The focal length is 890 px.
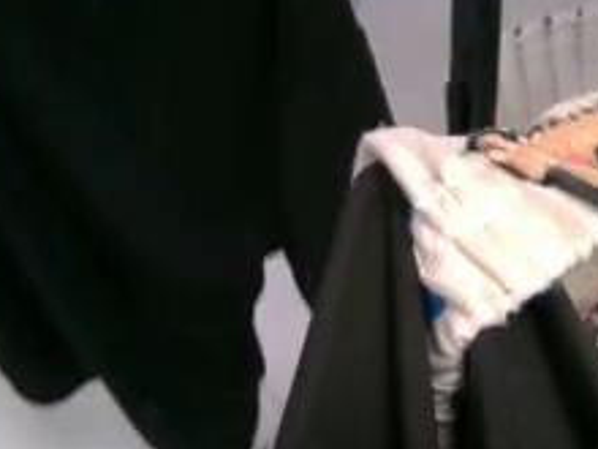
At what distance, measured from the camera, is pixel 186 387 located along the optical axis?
0.627m

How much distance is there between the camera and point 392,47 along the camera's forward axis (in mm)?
1562

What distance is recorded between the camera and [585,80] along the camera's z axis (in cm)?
95.3

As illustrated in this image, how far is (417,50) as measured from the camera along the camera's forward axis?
1546 mm

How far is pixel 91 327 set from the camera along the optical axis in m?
0.568

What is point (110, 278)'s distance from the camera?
1.789 ft

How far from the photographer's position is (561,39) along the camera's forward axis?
904 millimetres

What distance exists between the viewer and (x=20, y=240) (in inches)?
20.37
